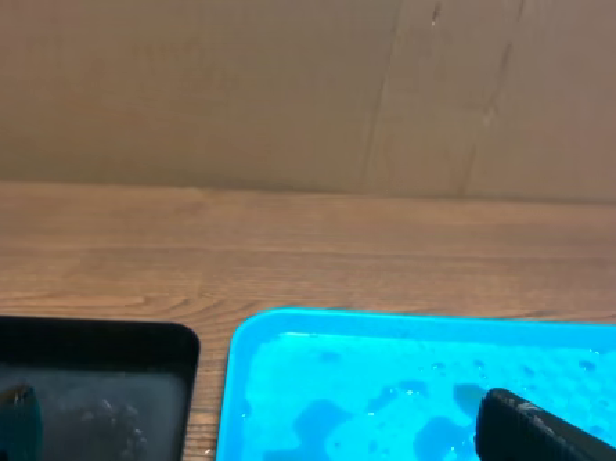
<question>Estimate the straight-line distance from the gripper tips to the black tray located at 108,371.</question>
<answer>approximately 0.251 meters</answer>
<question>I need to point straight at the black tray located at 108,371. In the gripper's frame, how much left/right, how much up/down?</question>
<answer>0.106 meters to the left, 0.144 meters down</answer>
